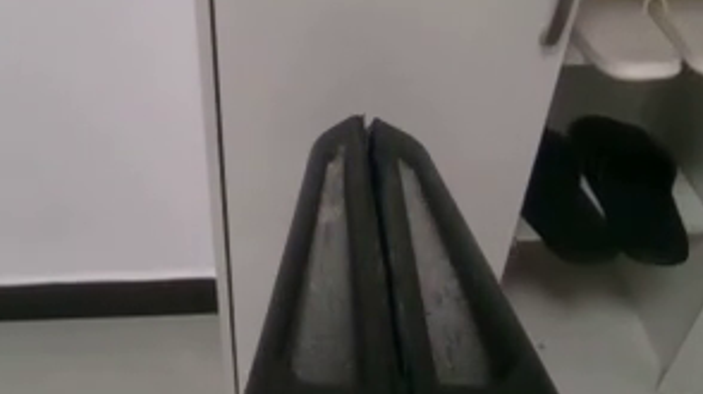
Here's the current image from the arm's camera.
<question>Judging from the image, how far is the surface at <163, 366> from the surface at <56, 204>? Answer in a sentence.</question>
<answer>As the crow flies, the surface at <163, 366> to the surface at <56, 204> is 259 mm.</answer>
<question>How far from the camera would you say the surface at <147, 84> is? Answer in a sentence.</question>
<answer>Relative to the camera, the surface at <147, 84> sits at a depth of 822 mm.</answer>
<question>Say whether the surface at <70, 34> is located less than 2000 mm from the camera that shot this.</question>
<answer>yes</answer>
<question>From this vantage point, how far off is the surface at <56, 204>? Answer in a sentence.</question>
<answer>The surface at <56, 204> has a depth from the camera of 926 mm.</answer>
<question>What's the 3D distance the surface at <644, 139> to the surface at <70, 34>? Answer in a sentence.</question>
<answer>The segment joining the surface at <644, 139> and the surface at <70, 34> has a length of 596 mm.</answer>
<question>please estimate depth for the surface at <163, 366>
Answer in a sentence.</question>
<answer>From where the picture was taken, the surface at <163, 366> is about 1022 mm away.</answer>
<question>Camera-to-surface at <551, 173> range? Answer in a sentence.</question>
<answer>The camera sees the surface at <551, 173> at a depth of 810 mm.</answer>
